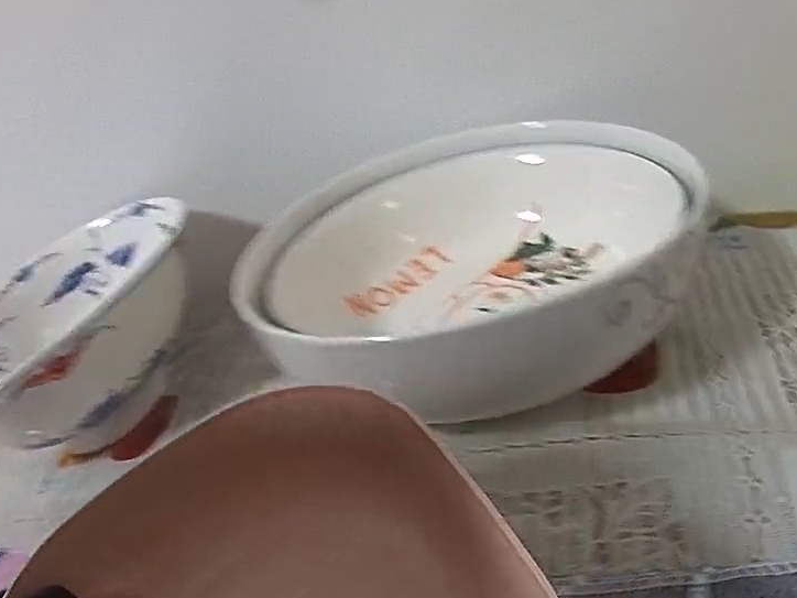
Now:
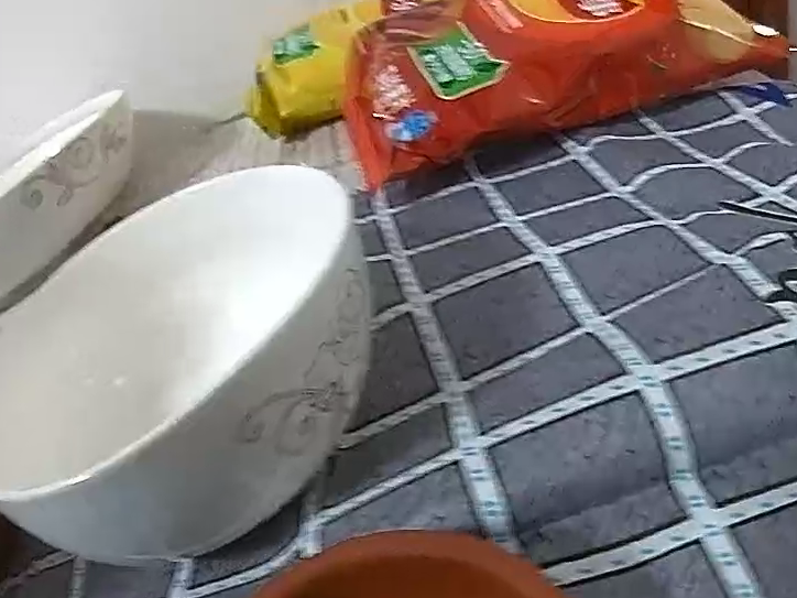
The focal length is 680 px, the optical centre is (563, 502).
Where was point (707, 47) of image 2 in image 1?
out of view
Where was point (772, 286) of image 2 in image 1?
out of view
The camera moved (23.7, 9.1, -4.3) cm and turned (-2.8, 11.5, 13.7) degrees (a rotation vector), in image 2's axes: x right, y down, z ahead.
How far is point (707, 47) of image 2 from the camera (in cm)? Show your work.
Same point in image 1: out of view, so can't triangulate
Estimated depth: about 24.8 cm
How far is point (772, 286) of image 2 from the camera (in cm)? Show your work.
Same point in image 1: out of view, so can't triangulate
Estimated depth: about 16.9 cm
